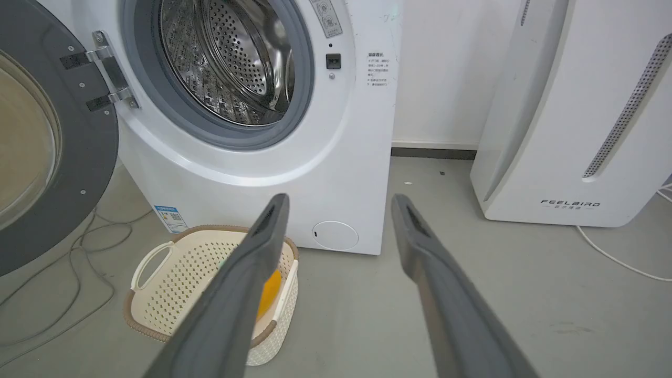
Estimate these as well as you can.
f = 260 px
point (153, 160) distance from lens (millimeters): 570
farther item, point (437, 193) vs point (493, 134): point (437, 193)
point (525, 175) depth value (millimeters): 616
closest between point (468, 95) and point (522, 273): point (522, 273)
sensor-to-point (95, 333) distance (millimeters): 566
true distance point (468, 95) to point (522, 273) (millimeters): 560
